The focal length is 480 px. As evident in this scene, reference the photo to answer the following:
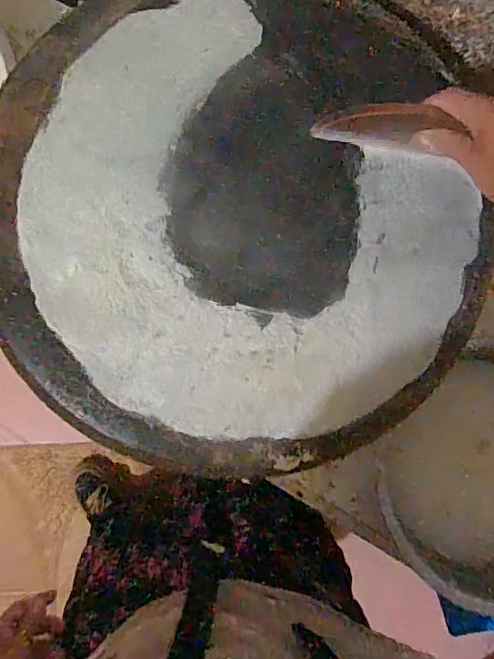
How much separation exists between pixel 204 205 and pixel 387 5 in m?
0.321

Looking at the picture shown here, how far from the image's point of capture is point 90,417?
1.568 feet

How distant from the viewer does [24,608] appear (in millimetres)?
586

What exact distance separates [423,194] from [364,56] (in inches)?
6.54

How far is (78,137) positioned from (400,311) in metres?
0.375

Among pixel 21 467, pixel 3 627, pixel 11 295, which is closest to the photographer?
pixel 11 295

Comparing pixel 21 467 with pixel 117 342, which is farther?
pixel 21 467

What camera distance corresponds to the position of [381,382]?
49.0 centimetres

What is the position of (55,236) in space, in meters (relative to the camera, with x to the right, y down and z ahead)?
(-0.191, -0.095, 0.469)

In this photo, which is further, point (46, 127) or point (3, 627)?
point (3, 627)

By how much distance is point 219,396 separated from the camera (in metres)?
0.482

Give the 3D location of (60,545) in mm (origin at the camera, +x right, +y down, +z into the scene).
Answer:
(-468, 528, 1289)

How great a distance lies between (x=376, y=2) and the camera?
0.508m

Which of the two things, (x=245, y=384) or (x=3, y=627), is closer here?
(x=245, y=384)

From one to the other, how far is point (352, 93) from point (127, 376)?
0.377 m

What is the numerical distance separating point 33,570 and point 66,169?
114.4cm

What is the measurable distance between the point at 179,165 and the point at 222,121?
6.7 cm

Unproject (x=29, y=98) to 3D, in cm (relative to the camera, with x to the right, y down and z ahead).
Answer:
(-22.7, -24.2, 46.9)

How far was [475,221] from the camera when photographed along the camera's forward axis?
1.669ft

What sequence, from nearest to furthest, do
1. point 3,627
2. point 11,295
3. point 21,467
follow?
point 11,295
point 3,627
point 21,467

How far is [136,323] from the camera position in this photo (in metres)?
0.473

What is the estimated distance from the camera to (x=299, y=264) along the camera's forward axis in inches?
18.91

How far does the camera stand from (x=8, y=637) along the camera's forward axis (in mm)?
556
